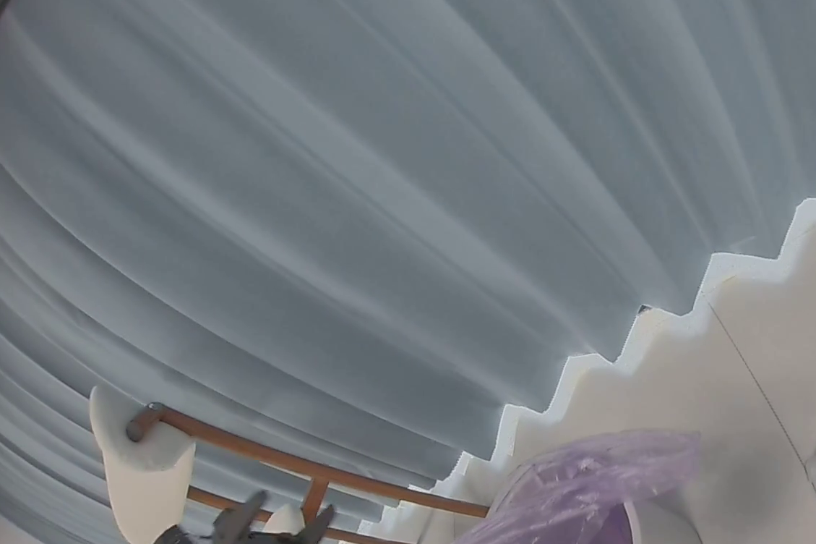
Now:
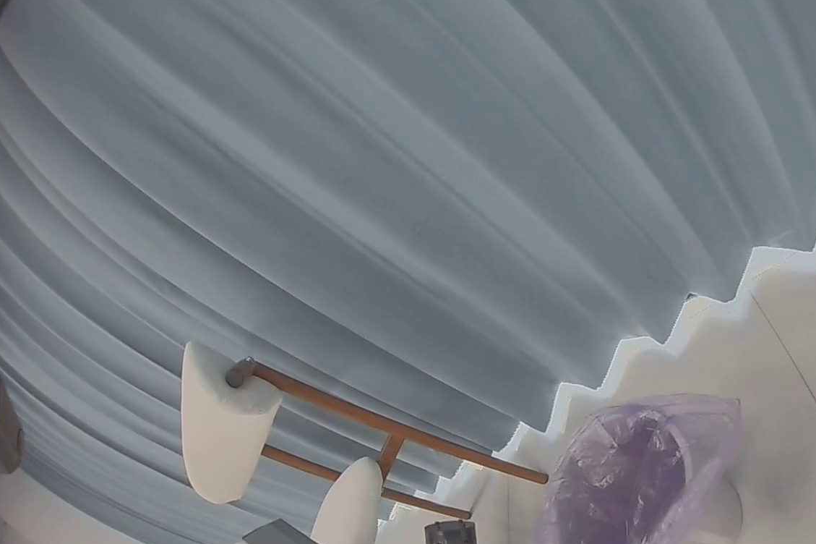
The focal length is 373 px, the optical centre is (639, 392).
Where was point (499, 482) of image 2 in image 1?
[443, 517]
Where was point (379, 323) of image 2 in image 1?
[296, 352]
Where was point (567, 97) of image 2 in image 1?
[491, 84]
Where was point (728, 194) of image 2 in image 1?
[685, 196]
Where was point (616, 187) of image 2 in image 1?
[554, 190]
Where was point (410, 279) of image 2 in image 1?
[329, 299]
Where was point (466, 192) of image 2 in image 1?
[382, 200]
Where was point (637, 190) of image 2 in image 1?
[578, 193]
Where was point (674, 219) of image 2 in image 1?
[622, 226]
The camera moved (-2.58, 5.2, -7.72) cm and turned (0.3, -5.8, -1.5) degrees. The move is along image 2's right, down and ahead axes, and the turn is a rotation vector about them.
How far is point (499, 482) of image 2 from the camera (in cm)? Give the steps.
Same point in image 1: (443, 517)
Lens distortion: too large to triangulate
Depth by eye ≈ 101.0 cm
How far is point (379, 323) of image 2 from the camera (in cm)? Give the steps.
Same point in image 1: (296, 352)
Lens distortion: too large to triangulate
Depth by eye ≈ 63.3 cm
